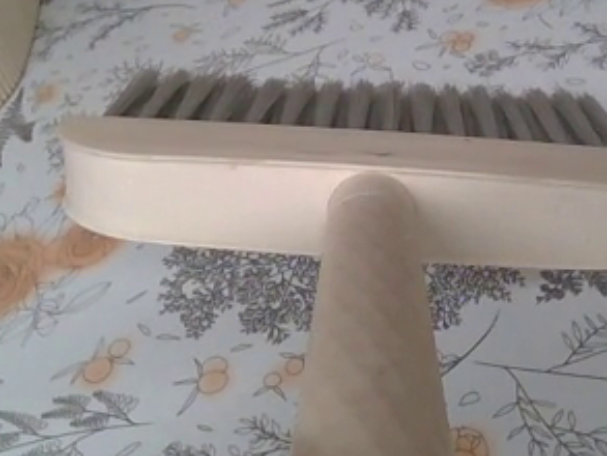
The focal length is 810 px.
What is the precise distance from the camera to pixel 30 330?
333 mm

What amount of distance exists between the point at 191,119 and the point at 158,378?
0.12 m

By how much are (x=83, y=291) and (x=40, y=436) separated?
6.3 centimetres

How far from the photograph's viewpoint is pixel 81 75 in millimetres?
440

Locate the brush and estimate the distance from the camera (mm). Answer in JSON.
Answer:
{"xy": [359, 175], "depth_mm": 184}

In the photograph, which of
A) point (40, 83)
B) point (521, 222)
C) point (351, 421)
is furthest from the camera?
point (40, 83)

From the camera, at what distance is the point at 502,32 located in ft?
1.23

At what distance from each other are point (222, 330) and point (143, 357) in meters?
0.03

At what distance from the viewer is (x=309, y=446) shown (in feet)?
0.32

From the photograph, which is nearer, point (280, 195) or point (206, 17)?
point (280, 195)

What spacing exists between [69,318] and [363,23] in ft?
0.66

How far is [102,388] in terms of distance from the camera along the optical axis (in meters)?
0.30

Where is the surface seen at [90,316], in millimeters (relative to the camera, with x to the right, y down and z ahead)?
(-84, 35, 329)

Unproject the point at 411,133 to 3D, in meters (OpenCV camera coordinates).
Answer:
(0.027, -0.023, 0.198)

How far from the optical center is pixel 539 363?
10.44 inches

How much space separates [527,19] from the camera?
377 millimetres

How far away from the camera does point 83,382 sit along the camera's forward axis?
0.31 meters

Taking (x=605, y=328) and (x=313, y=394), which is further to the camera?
(x=605, y=328)
